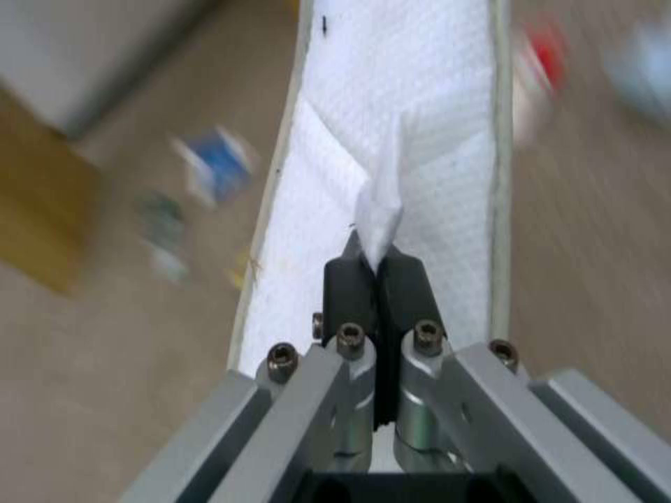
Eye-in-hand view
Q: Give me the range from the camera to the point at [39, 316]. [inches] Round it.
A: 29 inches
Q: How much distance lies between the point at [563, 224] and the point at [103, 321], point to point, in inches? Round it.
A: 29 inches
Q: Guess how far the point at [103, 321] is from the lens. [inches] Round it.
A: 25 inches
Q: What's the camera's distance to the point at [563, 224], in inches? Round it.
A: 13 inches
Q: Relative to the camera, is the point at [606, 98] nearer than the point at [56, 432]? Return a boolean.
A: true
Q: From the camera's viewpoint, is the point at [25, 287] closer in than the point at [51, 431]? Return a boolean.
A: false
